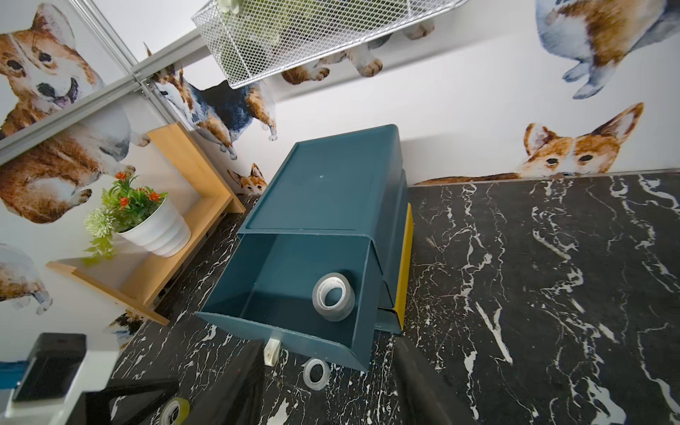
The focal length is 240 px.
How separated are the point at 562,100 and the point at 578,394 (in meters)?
0.41

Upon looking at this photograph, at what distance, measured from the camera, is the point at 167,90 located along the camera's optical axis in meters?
0.69

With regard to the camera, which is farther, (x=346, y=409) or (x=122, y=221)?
(x=122, y=221)

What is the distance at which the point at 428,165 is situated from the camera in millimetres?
561

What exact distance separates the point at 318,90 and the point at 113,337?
2.533 ft

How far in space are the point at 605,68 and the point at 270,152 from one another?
2.294 ft

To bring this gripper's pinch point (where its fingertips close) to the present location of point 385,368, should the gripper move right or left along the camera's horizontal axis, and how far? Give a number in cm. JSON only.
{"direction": "right", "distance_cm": 8.2}

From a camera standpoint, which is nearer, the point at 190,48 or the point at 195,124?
the point at 190,48

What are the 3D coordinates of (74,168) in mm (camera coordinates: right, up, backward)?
(-586, 102, -546)

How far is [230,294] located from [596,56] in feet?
2.03

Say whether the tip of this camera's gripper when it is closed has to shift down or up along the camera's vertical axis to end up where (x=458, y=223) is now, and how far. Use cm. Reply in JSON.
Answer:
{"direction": "up", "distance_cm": 3.6}

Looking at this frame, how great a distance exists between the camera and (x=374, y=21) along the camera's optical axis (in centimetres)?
31.5

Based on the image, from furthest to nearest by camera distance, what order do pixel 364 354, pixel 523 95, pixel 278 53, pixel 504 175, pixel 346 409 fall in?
pixel 504 175, pixel 523 95, pixel 278 53, pixel 346 409, pixel 364 354

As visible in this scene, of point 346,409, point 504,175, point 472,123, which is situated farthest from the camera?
point 504,175

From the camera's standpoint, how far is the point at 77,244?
1.785 ft

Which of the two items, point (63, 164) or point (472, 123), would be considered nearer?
point (472, 123)

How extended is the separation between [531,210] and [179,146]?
0.84 metres

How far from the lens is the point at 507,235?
416 millimetres

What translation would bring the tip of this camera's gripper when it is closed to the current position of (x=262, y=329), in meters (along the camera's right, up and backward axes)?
(-0.063, -0.048, -0.126)

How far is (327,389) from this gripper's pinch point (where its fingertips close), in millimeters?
331

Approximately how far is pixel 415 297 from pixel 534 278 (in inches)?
6.85

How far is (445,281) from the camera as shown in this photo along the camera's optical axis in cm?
40.2

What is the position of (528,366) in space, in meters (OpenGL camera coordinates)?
(0.250, -0.176, -0.298)

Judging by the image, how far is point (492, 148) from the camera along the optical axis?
1.602 ft

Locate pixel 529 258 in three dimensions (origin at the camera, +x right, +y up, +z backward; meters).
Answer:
(0.319, -0.063, -0.379)

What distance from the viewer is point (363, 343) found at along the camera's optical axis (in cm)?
21.2

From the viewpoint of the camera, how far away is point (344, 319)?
26.0 centimetres
